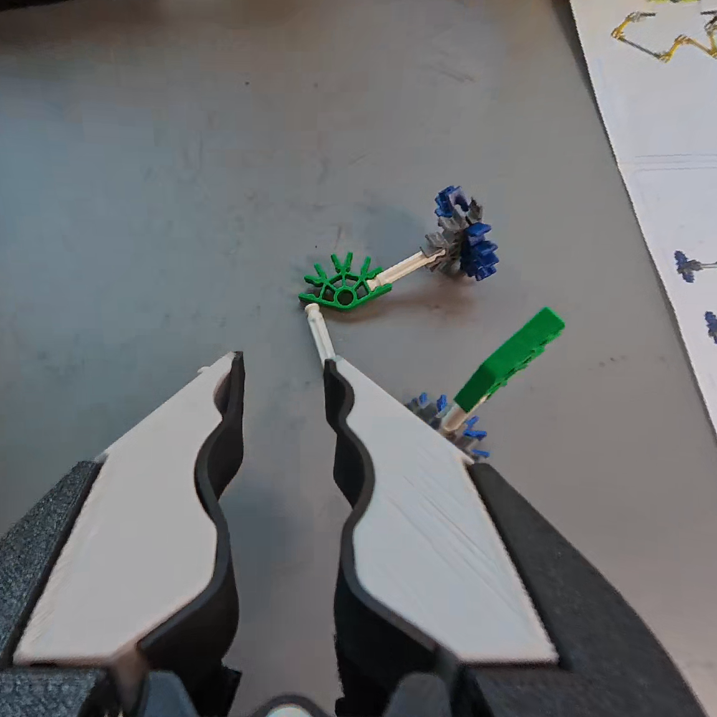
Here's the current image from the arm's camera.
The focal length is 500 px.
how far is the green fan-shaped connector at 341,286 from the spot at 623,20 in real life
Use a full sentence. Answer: Measured in 3D, the distance from the spot at 623,20 to the green fan-shaped connector at 341,286 is 22.8 cm.
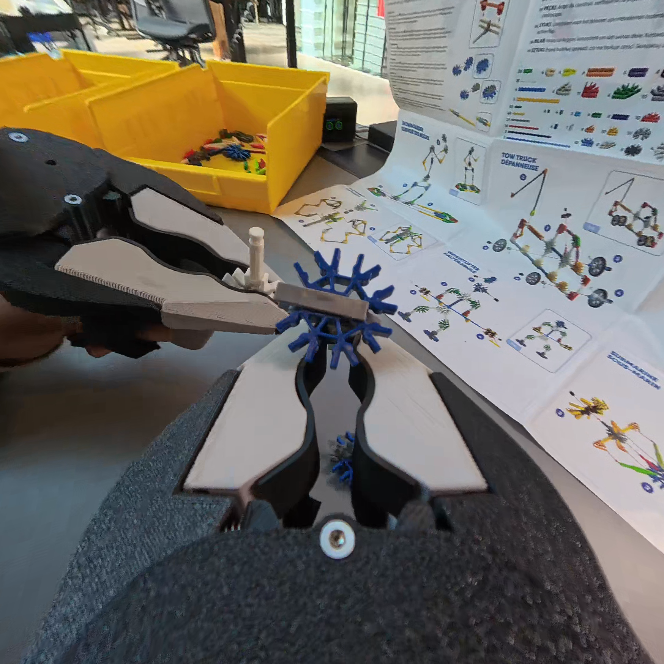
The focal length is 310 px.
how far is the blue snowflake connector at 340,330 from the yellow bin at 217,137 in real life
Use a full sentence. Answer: Measured in 3D, the distance from the yellow bin at 217,137 to the blue snowflake connector at 340,330 is 62.4 cm.
